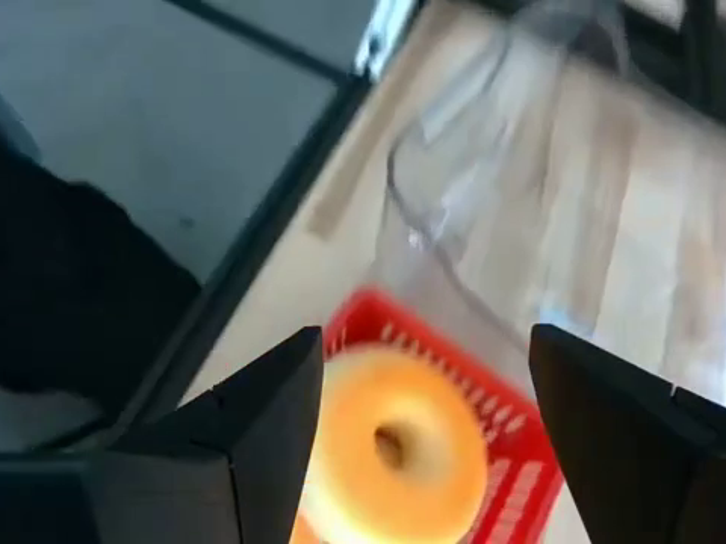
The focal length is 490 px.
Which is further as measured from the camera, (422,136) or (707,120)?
(707,120)

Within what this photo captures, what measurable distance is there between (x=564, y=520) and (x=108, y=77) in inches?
41.25

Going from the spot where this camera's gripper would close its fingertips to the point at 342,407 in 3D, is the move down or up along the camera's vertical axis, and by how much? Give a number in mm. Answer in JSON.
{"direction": "down", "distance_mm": 31}

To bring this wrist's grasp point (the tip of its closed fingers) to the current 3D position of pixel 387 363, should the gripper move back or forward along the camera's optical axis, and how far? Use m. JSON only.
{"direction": "forward", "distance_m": 0.087}

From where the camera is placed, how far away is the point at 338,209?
283 millimetres

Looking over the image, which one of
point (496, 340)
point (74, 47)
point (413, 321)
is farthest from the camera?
point (74, 47)

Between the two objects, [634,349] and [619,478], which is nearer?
[619,478]

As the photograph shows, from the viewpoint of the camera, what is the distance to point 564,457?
0.292ft

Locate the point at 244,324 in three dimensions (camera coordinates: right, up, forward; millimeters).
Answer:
(-59, -26, 249)

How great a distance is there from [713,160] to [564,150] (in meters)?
0.125

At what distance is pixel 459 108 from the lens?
0.329m

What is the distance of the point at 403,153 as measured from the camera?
0.306 m

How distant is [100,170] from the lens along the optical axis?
87.0cm

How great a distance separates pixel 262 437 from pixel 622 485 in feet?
0.175

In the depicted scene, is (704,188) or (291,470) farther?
(704,188)

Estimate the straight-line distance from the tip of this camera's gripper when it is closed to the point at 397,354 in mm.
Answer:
94

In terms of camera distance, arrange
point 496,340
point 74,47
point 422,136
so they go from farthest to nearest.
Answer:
1. point 74,47
2. point 422,136
3. point 496,340

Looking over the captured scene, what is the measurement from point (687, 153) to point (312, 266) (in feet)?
0.961

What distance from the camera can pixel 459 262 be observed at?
283mm

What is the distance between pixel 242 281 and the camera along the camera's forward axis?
0.842 feet

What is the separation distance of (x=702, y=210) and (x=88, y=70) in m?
1.042

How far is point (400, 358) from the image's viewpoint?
199 millimetres

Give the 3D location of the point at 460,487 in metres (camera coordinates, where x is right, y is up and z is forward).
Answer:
(0.036, -0.079, 0.178)

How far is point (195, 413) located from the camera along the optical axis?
68 millimetres

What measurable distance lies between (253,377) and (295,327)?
174mm

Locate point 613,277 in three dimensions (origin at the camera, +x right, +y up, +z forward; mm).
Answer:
(156, -3, 296)

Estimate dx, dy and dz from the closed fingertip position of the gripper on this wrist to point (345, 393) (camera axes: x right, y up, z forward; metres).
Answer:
(-0.023, -0.027, 0.074)
